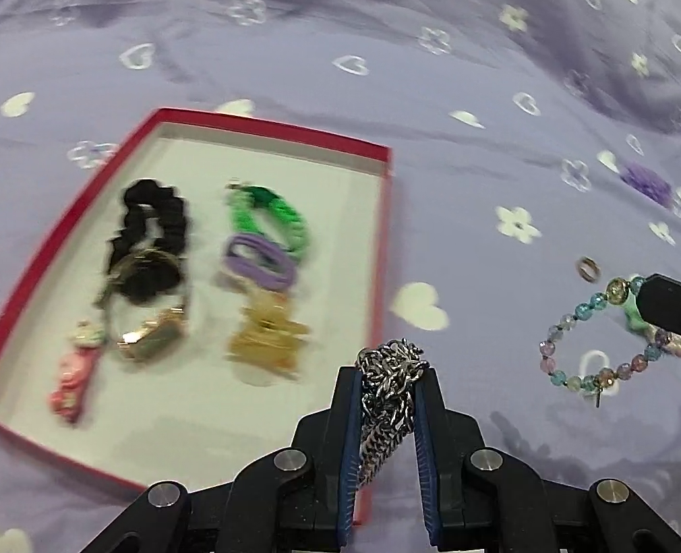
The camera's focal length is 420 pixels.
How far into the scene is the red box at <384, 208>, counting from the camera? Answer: about 0.293 metres
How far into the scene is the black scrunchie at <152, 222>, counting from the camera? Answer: about 0.263 metres
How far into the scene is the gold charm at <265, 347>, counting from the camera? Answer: about 0.212 metres
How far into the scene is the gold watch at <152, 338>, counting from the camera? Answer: about 0.202 metres
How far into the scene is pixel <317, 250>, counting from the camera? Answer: about 0.284 metres
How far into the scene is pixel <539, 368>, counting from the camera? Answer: about 0.247 metres
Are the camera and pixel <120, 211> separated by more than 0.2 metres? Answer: yes
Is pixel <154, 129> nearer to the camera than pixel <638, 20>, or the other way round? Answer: pixel <154, 129>
